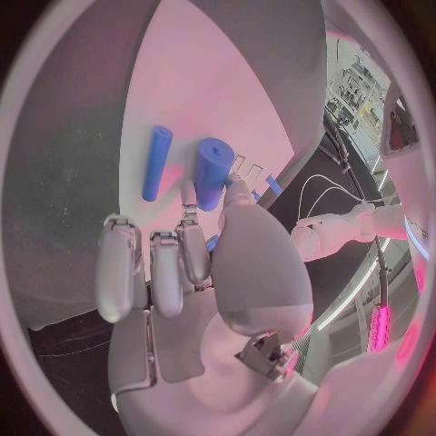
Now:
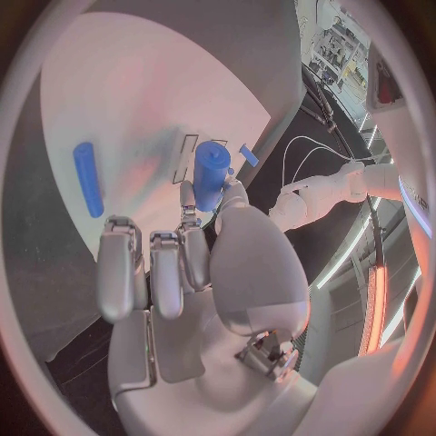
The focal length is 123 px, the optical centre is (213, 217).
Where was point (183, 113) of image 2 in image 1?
[237, 135]
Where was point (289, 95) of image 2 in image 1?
[311, 135]
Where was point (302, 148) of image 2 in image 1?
[318, 186]
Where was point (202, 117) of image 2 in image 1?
[247, 142]
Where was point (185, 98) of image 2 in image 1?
[241, 123]
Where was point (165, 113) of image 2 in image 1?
[225, 130]
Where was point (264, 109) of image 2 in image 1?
[290, 144]
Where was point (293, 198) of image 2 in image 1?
[308, 232]
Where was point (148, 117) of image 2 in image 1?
[213, 128]
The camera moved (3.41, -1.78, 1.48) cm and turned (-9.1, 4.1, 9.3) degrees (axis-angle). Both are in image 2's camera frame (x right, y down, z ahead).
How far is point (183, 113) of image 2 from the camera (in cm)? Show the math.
Same point in image 1: (237, 135)
Lens distortion: too large to triangulate
Depth by eye: about 10.4 cm
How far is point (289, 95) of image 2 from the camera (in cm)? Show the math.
Same point in image 1: (311, 135)
Lens distortion: too large to triangulate
Depth by eye: about 26.2 cm
